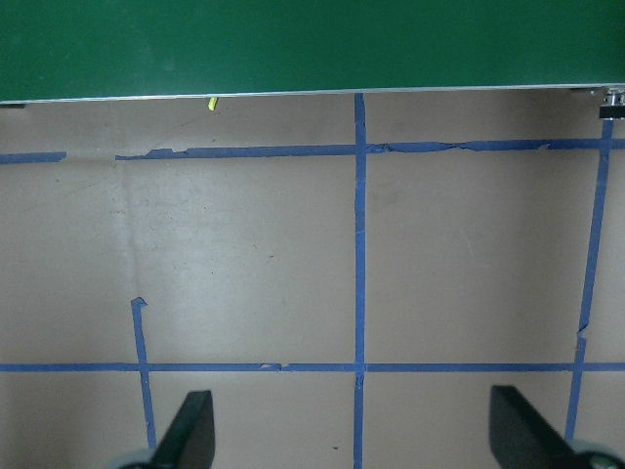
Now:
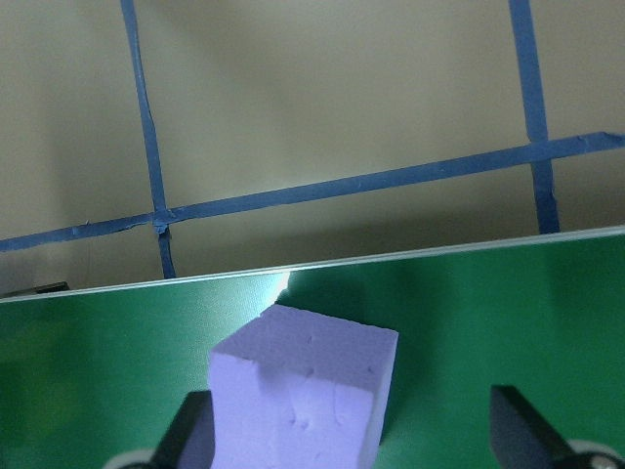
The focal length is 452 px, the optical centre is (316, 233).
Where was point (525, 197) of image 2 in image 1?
out of view
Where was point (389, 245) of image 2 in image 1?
out of view
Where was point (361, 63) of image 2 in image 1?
out of view
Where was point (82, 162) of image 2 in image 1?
out of view
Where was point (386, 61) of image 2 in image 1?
out of view
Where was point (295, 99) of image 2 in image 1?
out of view
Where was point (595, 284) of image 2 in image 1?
out of view
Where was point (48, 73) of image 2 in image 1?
out of view
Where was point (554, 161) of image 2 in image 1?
out of view
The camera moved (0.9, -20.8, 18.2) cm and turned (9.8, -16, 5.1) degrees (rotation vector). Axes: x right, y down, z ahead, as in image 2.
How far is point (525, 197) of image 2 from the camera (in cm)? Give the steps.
Same point in image 1: out of view, so can't triangulate
Depth by eye ≈ 24.7 cm
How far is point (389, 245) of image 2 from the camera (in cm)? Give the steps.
Same point in image 1: out of view, so can't triangulate
Depth by eye ≈ 27.1 cm
